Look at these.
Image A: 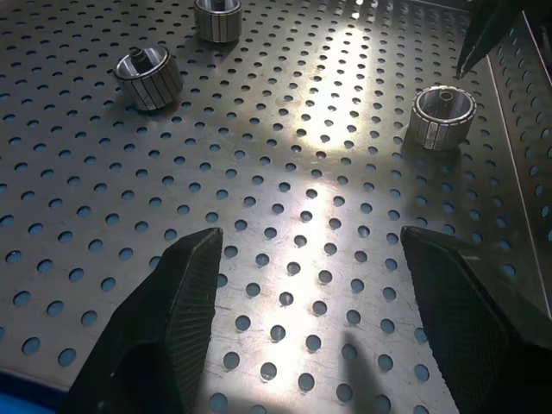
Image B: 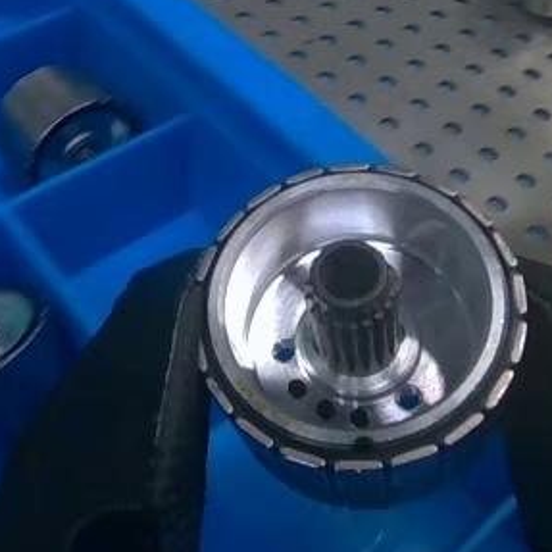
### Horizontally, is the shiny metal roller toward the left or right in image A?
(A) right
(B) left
B

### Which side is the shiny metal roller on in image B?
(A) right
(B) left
A

